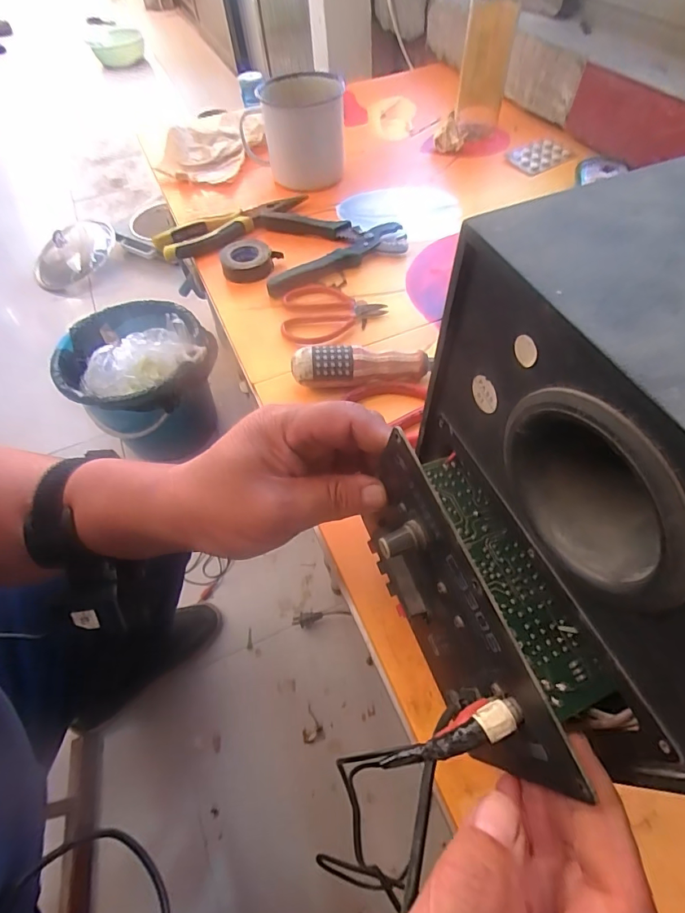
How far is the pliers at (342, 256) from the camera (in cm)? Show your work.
Edge pixels: (268, 293), (401, 228)
Actual size across the view ≈ 17.3 cm
Apparent size = √((401 − 268)² + (293 − 228)²) = 148 px
Focal length ≈ 450 px
Depth = focal length × actual size / apparent size = 450 × 17.3 / 148 = 52.6 cm
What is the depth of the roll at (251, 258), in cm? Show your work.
Edge pixels: (219, 258), (283, 258)
Actual size across the view ≈ 7.2 cm
Apparent size = 283 − 219 = 64 px
Depth = focal length × actual size / apparent size = 450 × 7.2 / 64 = 50.6 cm
